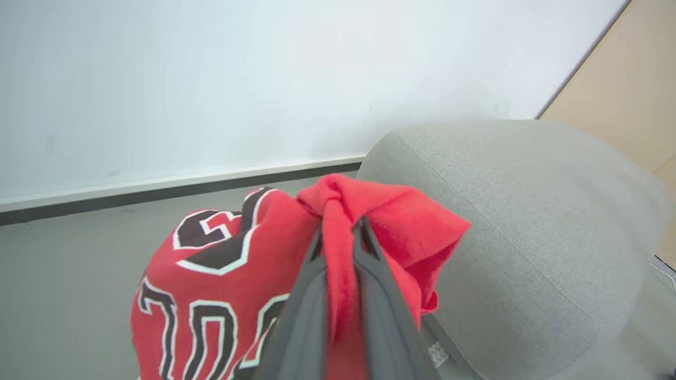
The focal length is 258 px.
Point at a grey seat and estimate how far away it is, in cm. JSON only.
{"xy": [528, 211], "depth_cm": 44.5}
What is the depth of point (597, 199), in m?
0.514
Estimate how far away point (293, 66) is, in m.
0.597
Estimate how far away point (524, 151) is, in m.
0.589
